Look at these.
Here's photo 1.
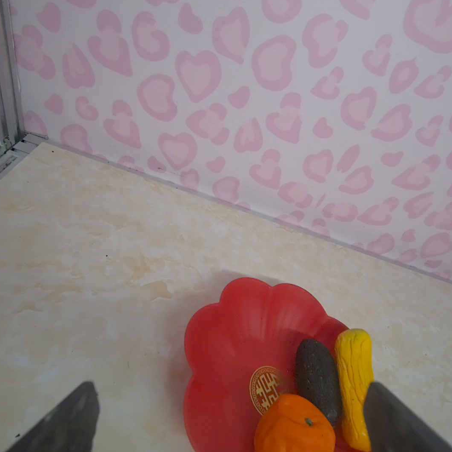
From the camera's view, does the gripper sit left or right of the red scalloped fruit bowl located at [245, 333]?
left

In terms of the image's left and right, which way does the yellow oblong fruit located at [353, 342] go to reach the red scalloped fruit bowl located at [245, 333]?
left

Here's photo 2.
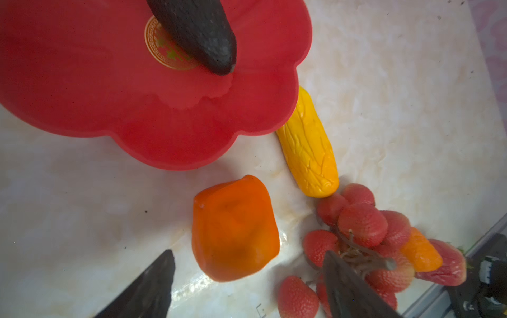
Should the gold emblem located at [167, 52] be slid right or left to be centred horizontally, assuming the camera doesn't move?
right

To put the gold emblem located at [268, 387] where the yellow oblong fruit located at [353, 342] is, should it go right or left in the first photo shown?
right

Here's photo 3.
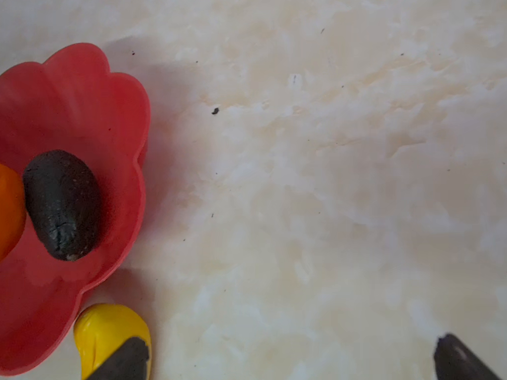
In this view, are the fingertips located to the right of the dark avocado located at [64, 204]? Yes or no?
yes

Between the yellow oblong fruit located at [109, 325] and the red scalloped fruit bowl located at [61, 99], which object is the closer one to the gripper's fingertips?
the yellow oblong fruit

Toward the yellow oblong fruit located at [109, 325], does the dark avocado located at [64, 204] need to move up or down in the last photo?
down

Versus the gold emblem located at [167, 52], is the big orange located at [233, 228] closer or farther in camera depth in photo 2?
closer

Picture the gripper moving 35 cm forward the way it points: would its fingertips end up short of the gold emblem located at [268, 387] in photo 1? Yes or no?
no

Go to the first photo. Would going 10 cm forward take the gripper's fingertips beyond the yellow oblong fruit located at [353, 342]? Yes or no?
no

